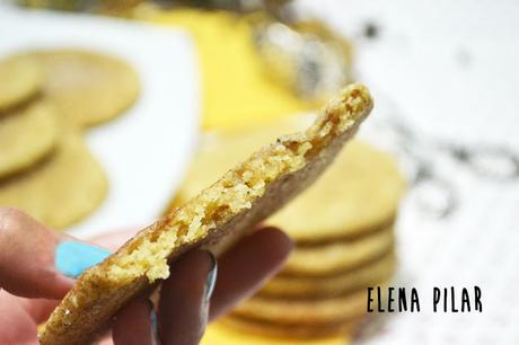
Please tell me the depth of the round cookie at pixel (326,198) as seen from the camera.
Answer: 291 millimeters
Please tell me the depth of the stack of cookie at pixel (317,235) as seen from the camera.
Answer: 277 millimeters
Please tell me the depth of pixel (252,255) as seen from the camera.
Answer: 235 millimeters
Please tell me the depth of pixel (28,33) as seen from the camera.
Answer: 432 millimeters
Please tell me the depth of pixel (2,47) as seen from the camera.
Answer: 415 millimeters
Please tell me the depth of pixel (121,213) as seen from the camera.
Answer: 310 millimeters
